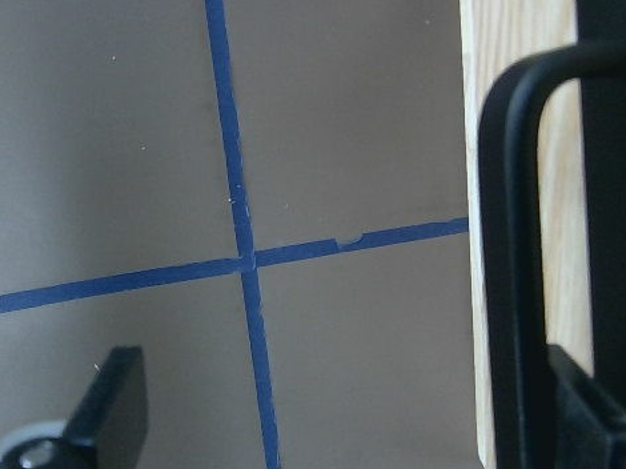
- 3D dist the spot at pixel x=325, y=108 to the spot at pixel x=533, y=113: 0.24 m
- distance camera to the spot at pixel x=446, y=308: 0.40 m
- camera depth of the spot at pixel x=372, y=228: 0.38 m
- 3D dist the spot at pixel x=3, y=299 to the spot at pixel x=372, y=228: 0.22 m
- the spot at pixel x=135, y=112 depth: 0.33 m
